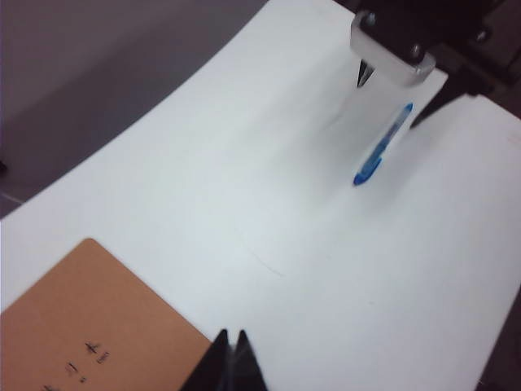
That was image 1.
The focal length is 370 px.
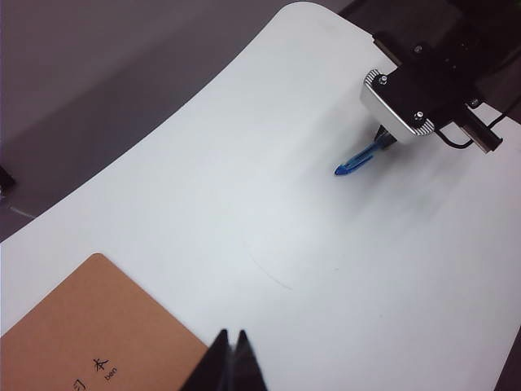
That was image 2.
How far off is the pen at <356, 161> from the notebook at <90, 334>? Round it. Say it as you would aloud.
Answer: Thirty-three centimetres
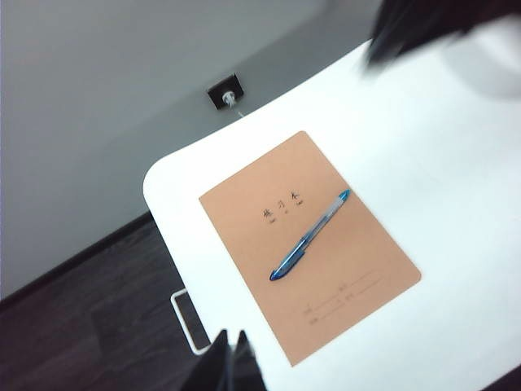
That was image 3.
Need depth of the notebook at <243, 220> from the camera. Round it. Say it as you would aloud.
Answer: Fifty centimetres
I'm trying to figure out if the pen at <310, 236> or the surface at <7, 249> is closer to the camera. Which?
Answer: The pen at <310, 236>
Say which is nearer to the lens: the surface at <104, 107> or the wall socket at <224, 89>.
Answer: The surface at <104, 107>
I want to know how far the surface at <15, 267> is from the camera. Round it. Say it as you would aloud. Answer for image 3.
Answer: One hundred eighteen centimetres
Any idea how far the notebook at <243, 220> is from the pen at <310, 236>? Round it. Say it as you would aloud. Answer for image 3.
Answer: Nine centimetres
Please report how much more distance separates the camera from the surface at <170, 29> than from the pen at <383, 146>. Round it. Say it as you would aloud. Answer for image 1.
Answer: Forty-four centimetres
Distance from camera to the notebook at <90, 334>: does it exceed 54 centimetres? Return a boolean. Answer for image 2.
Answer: False
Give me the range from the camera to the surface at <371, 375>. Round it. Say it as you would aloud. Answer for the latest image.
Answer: Forty centimetres
